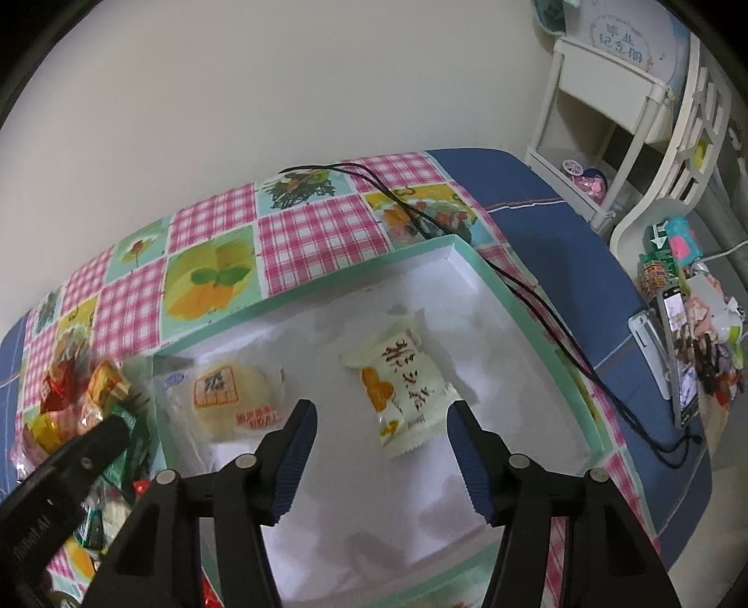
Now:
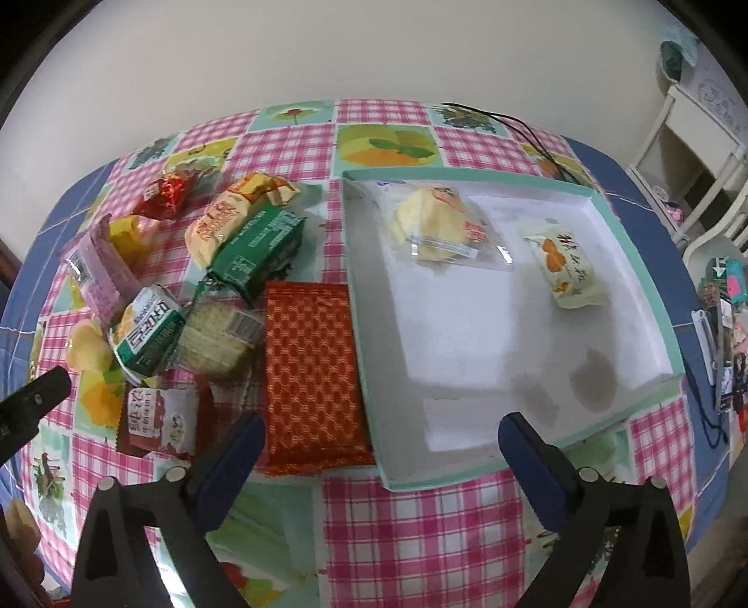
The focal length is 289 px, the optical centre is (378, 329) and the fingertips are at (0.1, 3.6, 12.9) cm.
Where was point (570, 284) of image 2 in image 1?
[401, 420]
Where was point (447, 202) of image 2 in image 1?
[213, 402]
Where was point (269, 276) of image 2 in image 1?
[135, 474]
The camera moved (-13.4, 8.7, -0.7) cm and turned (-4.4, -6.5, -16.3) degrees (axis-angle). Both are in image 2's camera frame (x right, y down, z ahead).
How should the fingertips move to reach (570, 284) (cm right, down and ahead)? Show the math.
Match in image 1: (401, 420)
Lens distortion: too large to triangulate
Estimated depth ≈ 19.3 cm
Right of the camera ≈ 15.4 cm
Down from the camera ≈ -3.6 cm
From the fingertips = (right, down, depth) - fingertips = (15.4, -3.6, 19.3) - (0.1, 3.6, 12.9) = (15.3, -7.2, 6.4) cm
Between the fingers? no
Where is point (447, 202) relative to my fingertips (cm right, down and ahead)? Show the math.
Match in image 1: (213, 402)
Lens distortion: too large to triangulate
Estimated depth ≈ 17.1 cm
Right of the camera ≈ 4.5 cm
Down from the camera ≈ -8.3 cm
From the fingertips = (right, down, depth) - fingertips = (4.5, -8.3, 17.1) - (0.1, 3.6, 12.9) = (4.4, -11.9, 4.2) cm
Between the fingers? no
